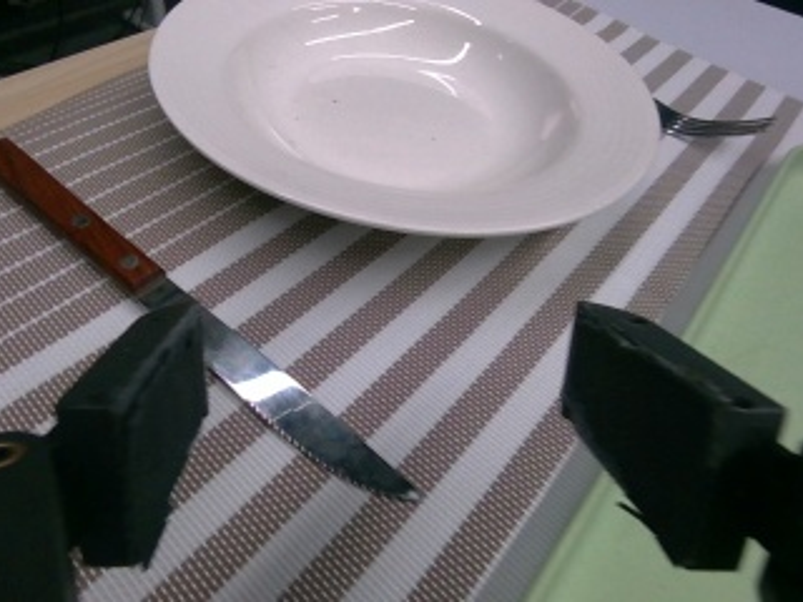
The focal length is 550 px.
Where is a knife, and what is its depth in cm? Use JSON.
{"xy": [284, 407], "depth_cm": 16.3}
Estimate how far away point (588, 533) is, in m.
0.146
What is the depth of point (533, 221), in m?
0.174
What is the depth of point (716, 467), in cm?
6.6
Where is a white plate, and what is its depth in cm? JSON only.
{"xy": [442, 119], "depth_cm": 25.8}
